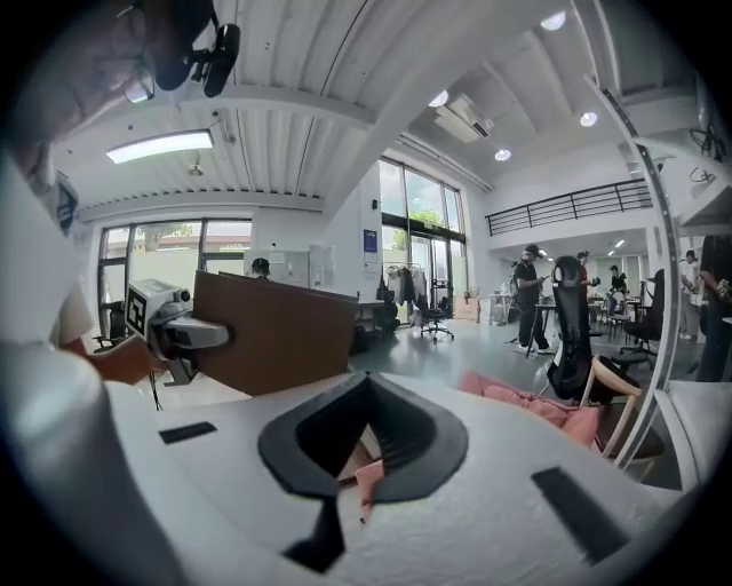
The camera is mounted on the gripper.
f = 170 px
Is it the point at [461, 277] or the point at [269, 227] that's farther from the camera?
point at [461, 277]
Compute the depth of the point at [321, 299] in camera coordinates. I need it in cm. A rough figure will do.
18
camera to the point at [462, 290] distance pls
I need it in cm. A rough figure will do.
492
Tell me the distance from the viewpoint to the point at [315, 287]. I need it in cm. A rough figure will do.
261
